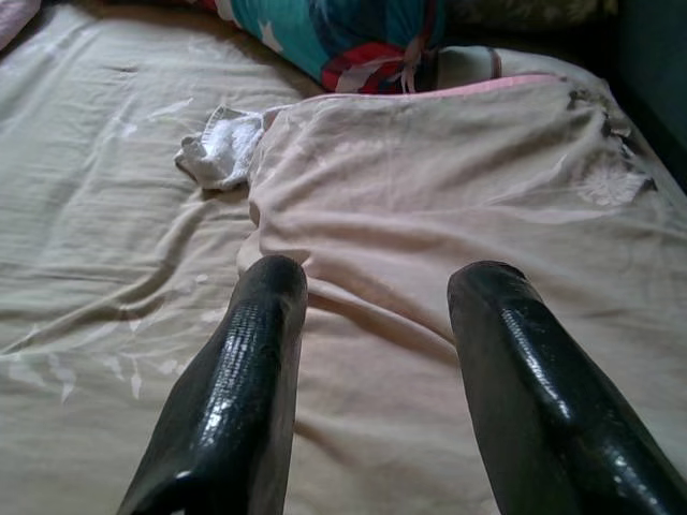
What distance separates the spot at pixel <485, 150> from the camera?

about 41.3 cm

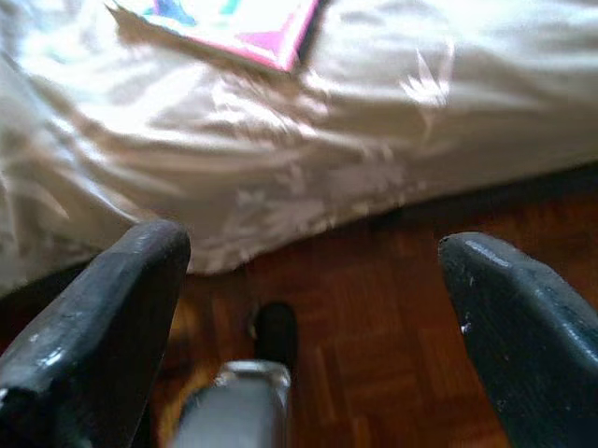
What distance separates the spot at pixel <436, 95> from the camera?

about 28.3 cm

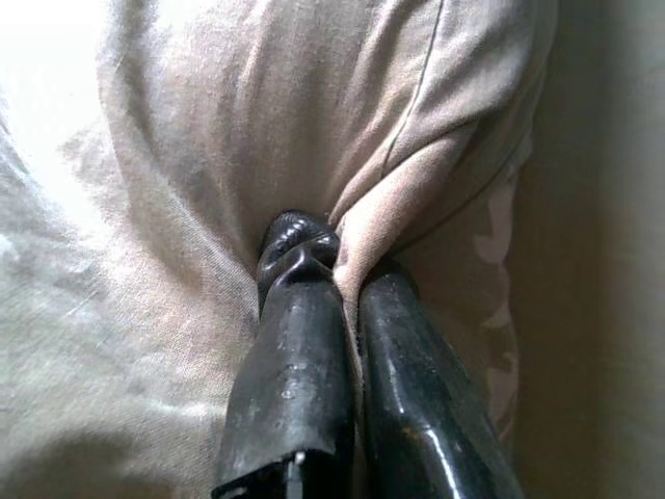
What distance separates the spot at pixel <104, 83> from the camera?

about 9.1 cm

